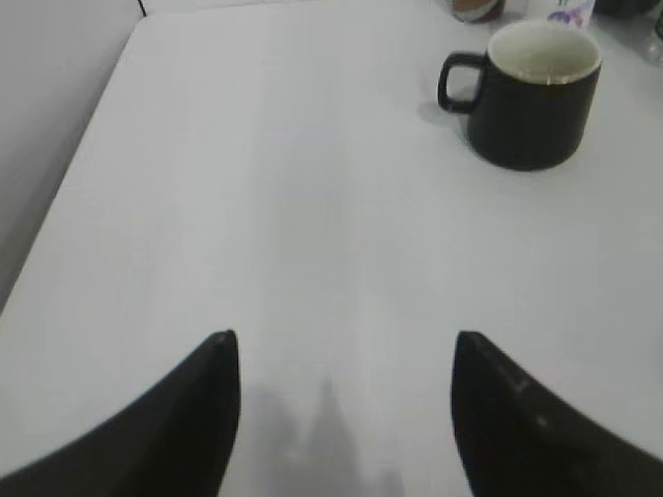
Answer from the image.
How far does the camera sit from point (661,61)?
18.8 inches.

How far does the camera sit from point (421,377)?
12.1 inches.

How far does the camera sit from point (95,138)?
18.9 inches.

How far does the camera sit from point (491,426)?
3.7 inches.

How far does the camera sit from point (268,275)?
14.3 inches.

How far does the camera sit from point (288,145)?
17.8 inches.

